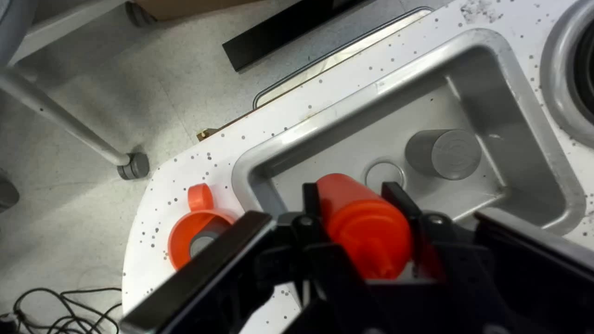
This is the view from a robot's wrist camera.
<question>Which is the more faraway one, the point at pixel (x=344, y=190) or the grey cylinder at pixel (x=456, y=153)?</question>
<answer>grey cylinder</answer>
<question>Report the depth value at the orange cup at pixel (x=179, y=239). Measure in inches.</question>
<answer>10.2</answer>
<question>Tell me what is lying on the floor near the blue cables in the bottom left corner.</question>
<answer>The cables there are black, not blue.</answer>
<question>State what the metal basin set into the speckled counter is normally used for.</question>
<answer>It is a sink, normally used for washing dishes or hands.</answer>
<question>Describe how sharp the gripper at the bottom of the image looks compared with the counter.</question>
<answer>The gripper looks blurry, while the counter is in clearer focus.</answer>
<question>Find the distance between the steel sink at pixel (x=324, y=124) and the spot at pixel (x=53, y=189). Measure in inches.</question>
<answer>33.8</answer>
